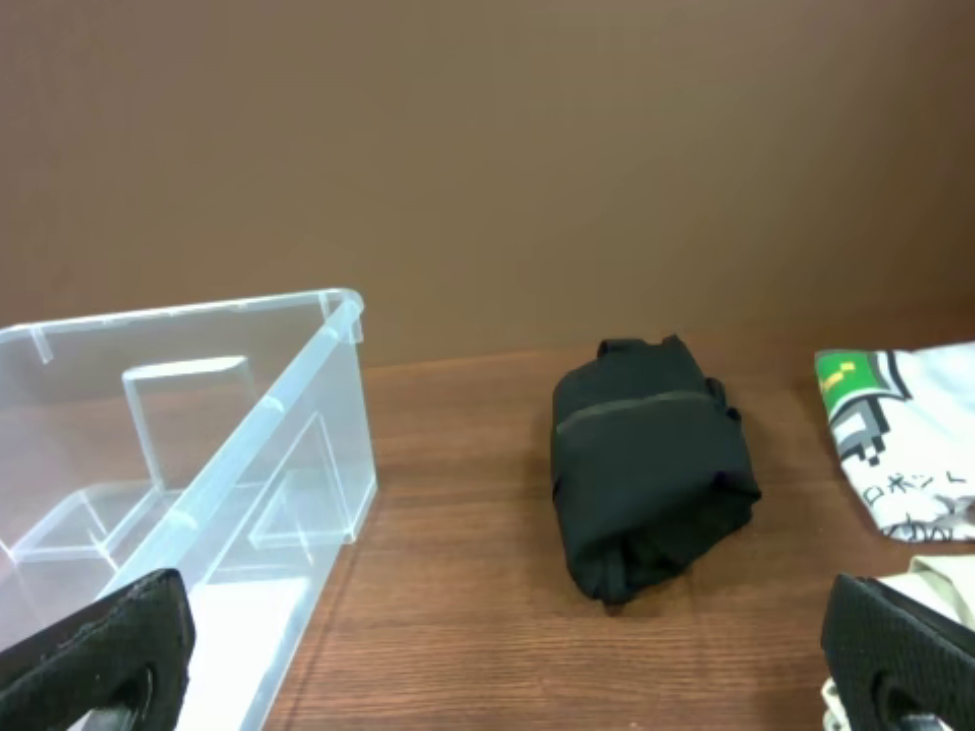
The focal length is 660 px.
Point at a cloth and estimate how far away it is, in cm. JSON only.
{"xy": [655, 484], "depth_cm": 32.0}
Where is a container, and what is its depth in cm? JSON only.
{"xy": [145, 439], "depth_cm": 46.7}
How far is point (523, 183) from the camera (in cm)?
56.5
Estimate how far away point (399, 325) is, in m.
0.632
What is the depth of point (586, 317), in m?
0.624
